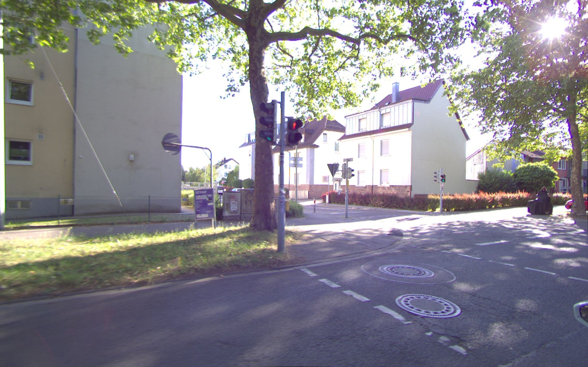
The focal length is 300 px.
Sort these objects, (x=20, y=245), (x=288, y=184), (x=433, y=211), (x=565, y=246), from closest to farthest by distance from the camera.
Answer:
(x=20, y=245) → (x=565, y=246) → (x=433, y=211) → (x=288, y=184)

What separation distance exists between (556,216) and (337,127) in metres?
30.7

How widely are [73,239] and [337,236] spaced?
6792 millimetres

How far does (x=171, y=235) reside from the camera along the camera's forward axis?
7351mm

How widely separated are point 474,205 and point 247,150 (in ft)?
152

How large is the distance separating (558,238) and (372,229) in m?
5.79

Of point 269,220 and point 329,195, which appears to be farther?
point 329,195

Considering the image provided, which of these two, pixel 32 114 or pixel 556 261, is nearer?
pixel 556 261

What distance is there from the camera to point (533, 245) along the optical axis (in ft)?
27.5

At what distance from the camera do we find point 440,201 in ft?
75.9

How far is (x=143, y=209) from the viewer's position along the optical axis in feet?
51.8

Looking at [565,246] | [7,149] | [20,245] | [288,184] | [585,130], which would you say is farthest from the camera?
[288,184]

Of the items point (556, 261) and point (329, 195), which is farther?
point (329, 195)

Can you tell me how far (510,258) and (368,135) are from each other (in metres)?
27.3

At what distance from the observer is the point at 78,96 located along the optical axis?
1431cm

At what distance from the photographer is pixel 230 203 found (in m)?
13.8

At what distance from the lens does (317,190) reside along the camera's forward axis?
43.5m

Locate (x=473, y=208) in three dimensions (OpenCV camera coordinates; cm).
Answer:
(1382, 170, 2345)

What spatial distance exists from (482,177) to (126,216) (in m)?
38.1

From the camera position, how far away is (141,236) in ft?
24.2

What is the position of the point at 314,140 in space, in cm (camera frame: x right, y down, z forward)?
(267, -621, 4320)

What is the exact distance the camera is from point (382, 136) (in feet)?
104

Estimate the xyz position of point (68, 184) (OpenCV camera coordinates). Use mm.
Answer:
(-11471, -44, 15154)
